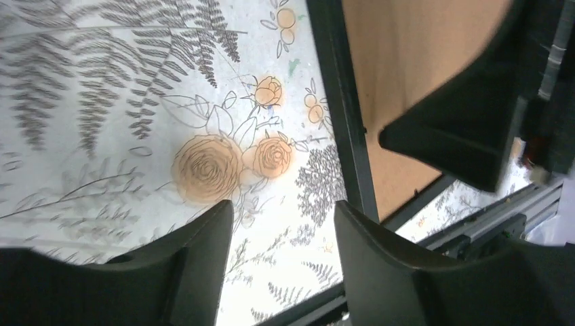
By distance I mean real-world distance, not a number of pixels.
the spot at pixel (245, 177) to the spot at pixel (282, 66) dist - 7.0 centimetres
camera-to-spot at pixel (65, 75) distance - 11.8 centimetres
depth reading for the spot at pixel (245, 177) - 17.4 centimetres
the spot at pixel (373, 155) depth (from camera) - 22.3 centimetres
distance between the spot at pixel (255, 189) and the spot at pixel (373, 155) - 9.9 centimetres
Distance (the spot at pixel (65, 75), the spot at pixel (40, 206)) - 5.6 centimetres
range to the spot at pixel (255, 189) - 18.0 centimetres
